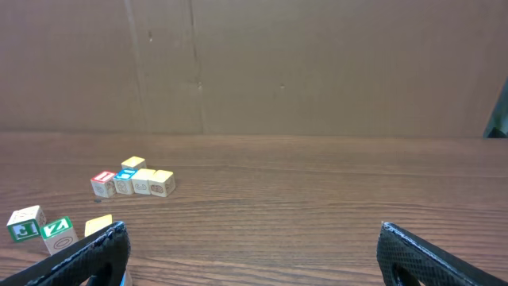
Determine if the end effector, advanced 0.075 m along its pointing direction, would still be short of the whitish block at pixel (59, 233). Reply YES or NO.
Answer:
YES
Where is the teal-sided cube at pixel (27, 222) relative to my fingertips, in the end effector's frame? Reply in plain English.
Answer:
The fingertips will meet the teal-sided cube at pixel (27, 222) after a gripper-frame move of 0.295 m left, 0.163 m down and 0.186 m forward.
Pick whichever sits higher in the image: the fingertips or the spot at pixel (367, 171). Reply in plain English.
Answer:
In the image, the spot at pixel (367, 171) appears higher than the fingertips.
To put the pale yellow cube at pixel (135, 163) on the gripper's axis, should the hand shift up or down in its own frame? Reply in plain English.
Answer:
In gripper coordinates, pointing straight at the pale yellow cube at pixel (135, 163) requires the gripper to move down.
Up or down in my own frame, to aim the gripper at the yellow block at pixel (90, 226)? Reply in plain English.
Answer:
To aim directly at the yellow block at pixel (90, 226), the end effector must shift, in its own frame, down.
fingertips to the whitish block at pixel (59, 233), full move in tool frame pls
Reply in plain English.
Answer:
Measured from the fingertips in the gripper's own frame, the whitish block at pixel (59, 233) lies 0.236 m left, 0.160 m down and 0.163 m forward.
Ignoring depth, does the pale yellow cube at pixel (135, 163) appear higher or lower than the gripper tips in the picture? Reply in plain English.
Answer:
In the picture, the pale yellow cube at pixel (135, 163) appears higher than the gripper tips.
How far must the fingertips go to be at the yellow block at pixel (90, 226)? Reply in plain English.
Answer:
0.309 m, roughly.
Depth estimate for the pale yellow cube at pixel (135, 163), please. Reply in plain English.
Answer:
The camera is 0.458 m from the pale yellow cube at pixel (135, 163).
